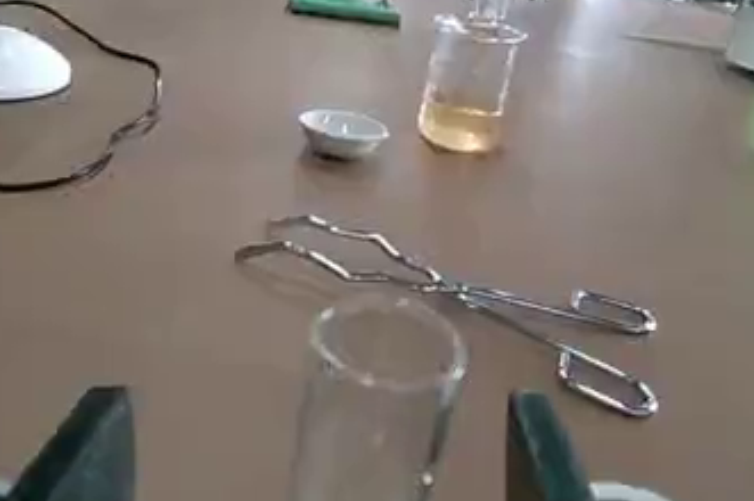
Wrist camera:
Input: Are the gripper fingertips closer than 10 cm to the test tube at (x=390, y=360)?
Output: Yep.
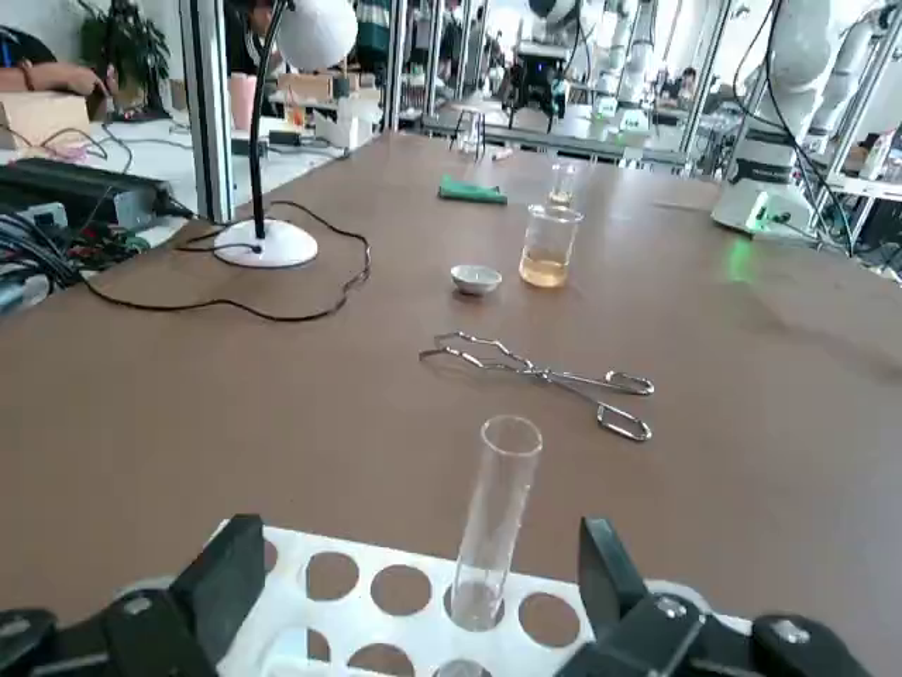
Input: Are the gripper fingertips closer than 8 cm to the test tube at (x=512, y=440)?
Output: Yep.
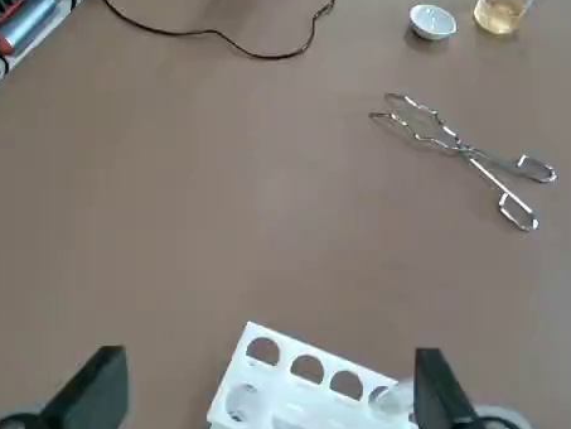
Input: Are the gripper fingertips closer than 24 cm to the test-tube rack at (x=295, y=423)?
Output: Yep.
